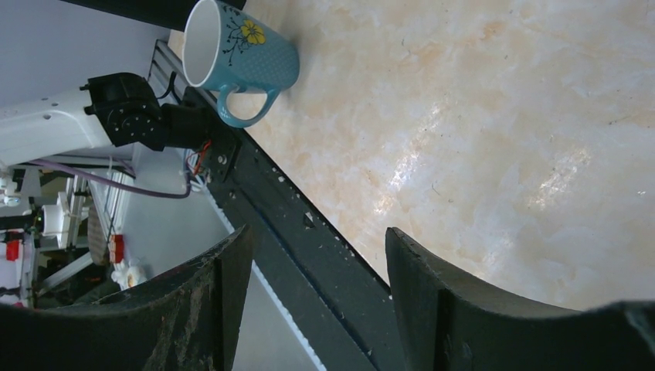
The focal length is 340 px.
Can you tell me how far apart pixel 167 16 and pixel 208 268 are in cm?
44.9

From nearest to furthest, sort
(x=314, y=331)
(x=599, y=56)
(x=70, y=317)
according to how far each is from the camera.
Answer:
(x=70, y=317)
(x=599, y=56)
(x=314, y=331)

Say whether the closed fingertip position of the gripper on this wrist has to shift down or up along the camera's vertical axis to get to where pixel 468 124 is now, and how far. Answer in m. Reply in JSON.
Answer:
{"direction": "up", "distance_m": 0.067}

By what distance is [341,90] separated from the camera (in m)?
0.330

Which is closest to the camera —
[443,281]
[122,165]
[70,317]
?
[70,317]

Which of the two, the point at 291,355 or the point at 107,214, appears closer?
the point at 291,355

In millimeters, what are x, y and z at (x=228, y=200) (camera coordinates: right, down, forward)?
(-139, 18, 468)

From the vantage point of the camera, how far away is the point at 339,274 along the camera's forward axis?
329 mm

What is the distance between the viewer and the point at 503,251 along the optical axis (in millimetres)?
226

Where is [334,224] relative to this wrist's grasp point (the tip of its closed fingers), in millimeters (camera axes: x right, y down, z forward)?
(11, 16, 187)

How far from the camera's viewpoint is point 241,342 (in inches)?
17.59

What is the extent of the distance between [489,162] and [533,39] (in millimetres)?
83

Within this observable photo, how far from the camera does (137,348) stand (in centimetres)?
5.8

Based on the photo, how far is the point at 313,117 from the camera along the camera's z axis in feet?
1.173

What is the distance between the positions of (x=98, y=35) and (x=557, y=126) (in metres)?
0.748

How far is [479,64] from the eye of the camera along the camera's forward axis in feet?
0.779

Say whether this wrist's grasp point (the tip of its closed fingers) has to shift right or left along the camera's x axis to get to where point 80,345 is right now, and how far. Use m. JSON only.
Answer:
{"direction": "left", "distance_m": 0.032}

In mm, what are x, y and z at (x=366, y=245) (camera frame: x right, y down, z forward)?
(36, 53, 308)

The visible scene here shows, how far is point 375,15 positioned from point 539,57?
0.489ft

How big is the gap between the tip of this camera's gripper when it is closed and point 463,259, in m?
0.145

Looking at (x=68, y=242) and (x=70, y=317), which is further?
(x=68, y=242)

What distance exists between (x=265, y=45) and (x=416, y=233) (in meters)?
0.229

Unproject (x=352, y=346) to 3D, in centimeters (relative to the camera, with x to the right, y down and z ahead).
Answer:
(2.3, 14.8, 31.0)

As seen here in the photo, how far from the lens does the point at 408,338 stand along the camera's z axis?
110mm

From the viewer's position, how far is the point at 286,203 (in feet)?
1.268

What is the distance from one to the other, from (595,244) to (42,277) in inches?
141.38

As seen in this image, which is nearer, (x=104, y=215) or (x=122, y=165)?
(x=122, y=165)
